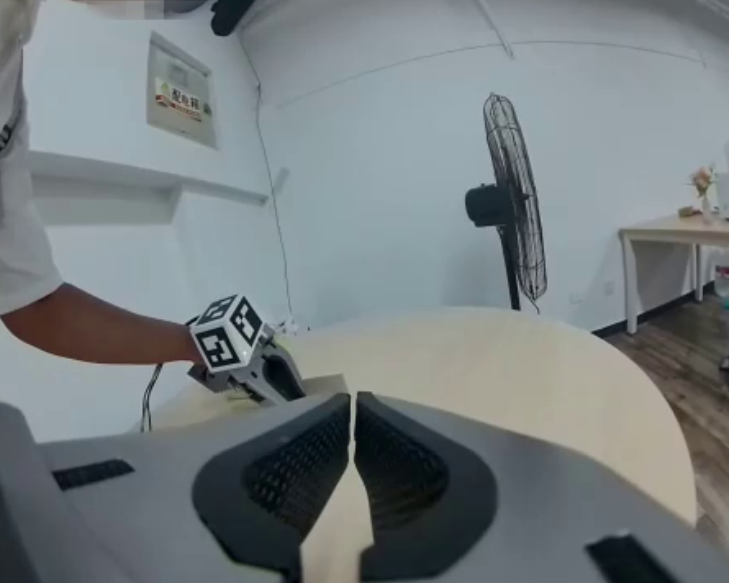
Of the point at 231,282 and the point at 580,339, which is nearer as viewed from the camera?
the point at 580,339

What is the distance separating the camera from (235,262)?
1.159 m

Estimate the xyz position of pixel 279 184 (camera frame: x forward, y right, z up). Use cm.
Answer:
(151.6, -56.8, 71.1)

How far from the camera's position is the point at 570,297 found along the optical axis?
54.79 inches

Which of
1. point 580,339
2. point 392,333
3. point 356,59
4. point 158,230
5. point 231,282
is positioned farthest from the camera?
point 356,59

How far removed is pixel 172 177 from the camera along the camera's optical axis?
776mm

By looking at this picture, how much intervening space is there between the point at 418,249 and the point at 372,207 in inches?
15.13

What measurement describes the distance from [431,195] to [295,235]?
2.962 feet

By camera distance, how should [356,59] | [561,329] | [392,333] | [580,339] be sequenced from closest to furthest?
1. [580,339]
2. [561,329]
3. [392,333]
4. [356,59]

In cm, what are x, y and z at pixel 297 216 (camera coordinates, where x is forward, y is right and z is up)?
(155.3, -44.1, 48.7)

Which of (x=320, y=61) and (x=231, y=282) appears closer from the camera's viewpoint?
(x=231, y=282)

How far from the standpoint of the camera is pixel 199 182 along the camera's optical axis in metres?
0.910

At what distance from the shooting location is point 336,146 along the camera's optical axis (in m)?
1.406

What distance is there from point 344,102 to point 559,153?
1.404m

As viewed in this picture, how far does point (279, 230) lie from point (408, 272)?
2.966 feet

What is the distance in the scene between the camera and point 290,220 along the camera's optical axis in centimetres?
156.4

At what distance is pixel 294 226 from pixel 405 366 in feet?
4.381

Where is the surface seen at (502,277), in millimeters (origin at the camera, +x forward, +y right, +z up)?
(1442, 860, 79)

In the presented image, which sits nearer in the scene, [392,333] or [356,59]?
[392,333]

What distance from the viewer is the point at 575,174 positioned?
1200 mm

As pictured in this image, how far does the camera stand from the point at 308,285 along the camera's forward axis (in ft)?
5.429

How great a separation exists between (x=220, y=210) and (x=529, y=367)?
52.34 inches

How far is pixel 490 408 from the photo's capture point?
319 millimetres
